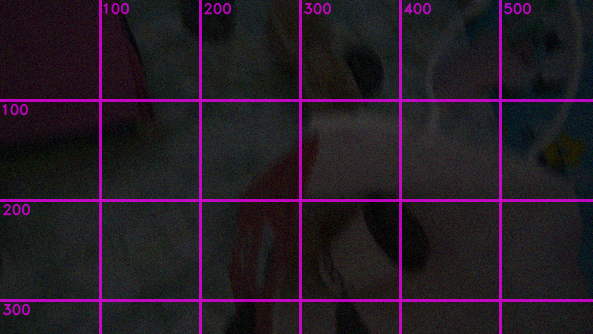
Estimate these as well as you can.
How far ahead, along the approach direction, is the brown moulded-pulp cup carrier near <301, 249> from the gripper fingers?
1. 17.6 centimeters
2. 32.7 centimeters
1
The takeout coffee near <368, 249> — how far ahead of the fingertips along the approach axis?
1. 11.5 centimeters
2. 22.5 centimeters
1
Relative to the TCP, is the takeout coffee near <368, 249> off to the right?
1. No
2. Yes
2
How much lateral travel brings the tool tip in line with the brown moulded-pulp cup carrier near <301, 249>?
1.3 centimeters to the right
